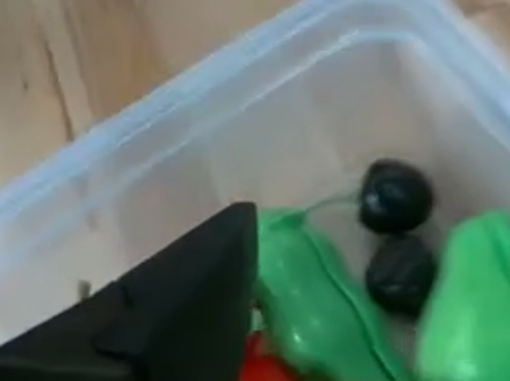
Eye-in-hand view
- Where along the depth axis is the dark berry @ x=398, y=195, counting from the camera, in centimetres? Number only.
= 19.6
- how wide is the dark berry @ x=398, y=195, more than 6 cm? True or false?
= False.
